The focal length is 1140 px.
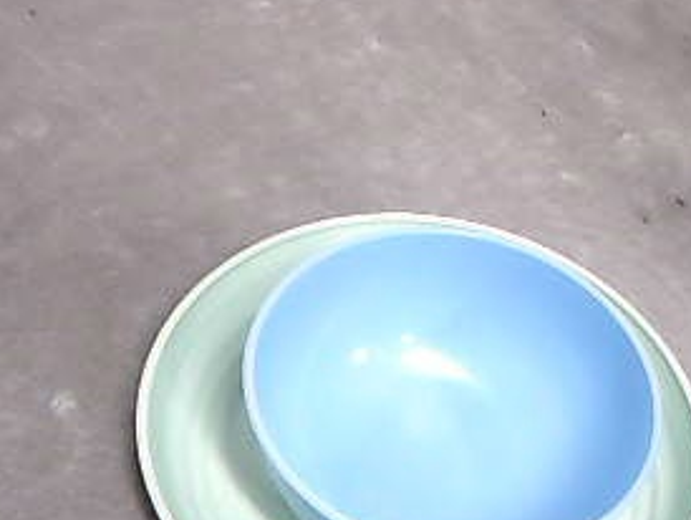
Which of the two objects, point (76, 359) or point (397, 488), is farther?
point (76, 359)

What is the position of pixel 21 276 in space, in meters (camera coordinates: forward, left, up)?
(0.456, 0.121, -0.007)

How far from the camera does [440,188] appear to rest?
51.5cm

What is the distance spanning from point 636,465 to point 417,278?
11.1cm

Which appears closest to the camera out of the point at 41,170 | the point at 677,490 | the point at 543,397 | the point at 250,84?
the point at 677,490

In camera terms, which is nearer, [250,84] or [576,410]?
[576,410]

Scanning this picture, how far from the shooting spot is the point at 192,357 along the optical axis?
1.399 feet

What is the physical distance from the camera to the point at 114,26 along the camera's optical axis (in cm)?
56.9

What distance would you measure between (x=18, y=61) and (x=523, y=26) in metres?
0.247

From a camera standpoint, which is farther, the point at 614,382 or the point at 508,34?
the point at 508,34

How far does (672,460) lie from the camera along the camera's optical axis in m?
0.408

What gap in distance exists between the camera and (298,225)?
492 millimetres

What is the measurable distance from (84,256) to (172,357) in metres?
0.069

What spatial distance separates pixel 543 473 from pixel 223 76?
0.253m

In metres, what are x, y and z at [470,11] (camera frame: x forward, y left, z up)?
(0.615, -0.066, 0.129)

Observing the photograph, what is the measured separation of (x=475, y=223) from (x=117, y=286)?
15.2 cm

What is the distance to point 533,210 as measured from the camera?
51.2cm

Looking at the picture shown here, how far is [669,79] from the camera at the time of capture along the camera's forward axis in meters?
0.595

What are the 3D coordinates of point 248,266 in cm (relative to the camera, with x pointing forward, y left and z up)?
(45.2, 3.7, -0.3)

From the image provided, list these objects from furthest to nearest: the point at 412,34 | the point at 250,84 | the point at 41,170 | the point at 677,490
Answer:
the point at 412,34
the point at 250,84
the point at 41,170
the point at 677,490

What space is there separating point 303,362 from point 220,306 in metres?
0.049

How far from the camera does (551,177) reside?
1.736 ft

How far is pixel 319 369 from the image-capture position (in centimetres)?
41.5
